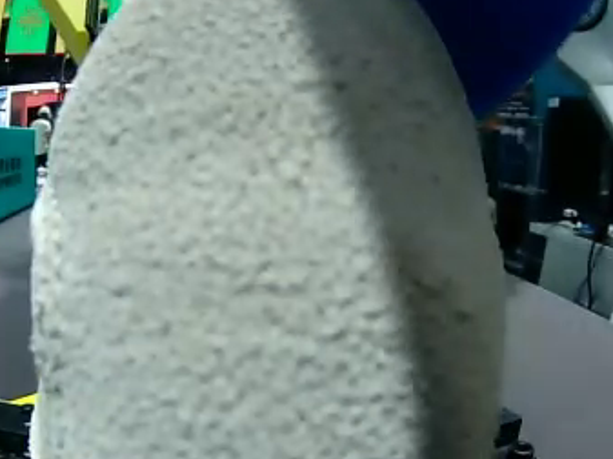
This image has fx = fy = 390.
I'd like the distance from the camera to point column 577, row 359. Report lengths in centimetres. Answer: 20
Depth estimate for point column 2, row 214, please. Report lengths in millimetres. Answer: 428
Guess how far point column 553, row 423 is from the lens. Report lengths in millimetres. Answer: 140
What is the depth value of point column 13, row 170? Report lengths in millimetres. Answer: 466
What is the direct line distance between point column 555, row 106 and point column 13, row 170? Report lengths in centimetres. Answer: 149
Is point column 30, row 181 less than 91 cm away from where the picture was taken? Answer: Yes
